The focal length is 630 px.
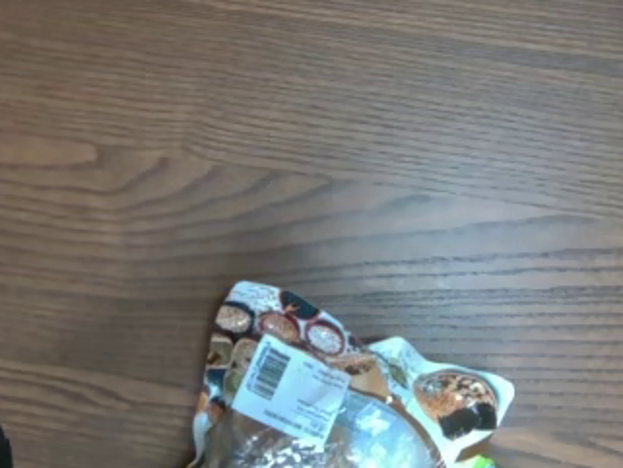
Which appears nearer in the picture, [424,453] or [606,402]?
[424,453]

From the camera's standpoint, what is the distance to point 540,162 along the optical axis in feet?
1.149

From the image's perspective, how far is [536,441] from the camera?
337 millimetres

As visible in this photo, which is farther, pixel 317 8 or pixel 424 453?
pixel 317 8

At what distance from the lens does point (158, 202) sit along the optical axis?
1.160 feet

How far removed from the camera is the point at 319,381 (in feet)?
1.010

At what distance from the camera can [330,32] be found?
1.181 feet

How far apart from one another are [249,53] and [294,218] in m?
0.098

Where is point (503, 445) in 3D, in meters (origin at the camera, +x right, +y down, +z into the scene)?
(0.104, 0.115, 0.337)

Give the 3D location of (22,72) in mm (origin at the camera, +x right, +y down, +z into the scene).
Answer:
(-163, -91, 362)

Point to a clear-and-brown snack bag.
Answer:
(332, 447)

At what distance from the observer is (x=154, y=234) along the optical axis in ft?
1.155

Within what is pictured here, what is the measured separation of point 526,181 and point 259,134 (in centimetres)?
15.2

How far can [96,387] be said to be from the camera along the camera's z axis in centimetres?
34.5

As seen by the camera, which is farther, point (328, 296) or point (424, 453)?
point (328, 296)

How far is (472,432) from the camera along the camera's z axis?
0.312m

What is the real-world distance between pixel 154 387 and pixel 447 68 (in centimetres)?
24.0

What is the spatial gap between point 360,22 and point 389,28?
0.056 feet
